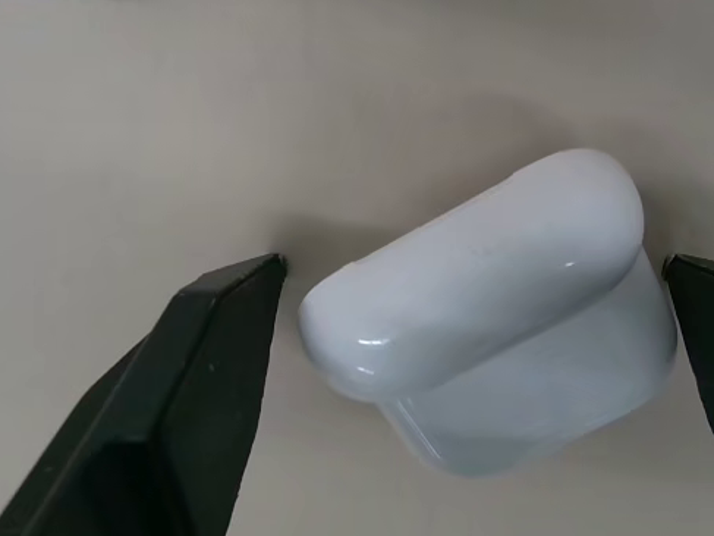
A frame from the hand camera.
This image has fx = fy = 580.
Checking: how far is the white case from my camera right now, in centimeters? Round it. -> Roughly 9 cm.
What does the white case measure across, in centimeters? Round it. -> I'd put it at 5 cm.
